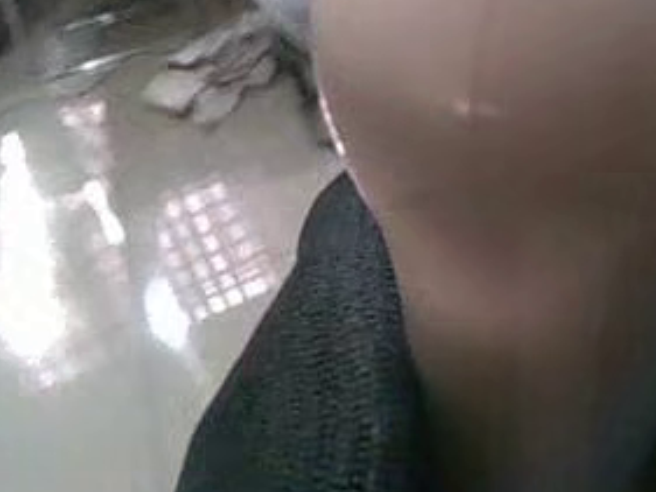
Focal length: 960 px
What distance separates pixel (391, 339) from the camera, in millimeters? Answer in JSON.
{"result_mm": 66}
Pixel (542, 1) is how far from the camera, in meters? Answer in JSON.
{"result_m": 0.058}
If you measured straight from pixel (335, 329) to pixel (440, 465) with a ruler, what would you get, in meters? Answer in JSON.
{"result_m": 0.012}
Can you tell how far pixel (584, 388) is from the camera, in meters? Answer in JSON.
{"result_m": 0.061}
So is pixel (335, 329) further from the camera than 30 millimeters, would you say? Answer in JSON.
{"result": true}
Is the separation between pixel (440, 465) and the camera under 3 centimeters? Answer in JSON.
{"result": false}
